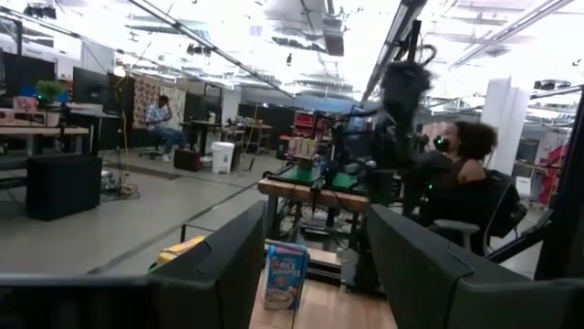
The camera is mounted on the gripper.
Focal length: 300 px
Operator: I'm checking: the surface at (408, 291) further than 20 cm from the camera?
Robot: No.
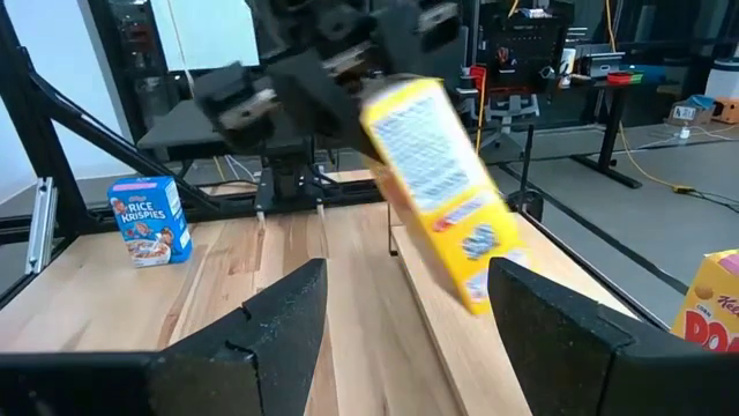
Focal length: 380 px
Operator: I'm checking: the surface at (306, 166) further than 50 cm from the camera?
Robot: Yes.
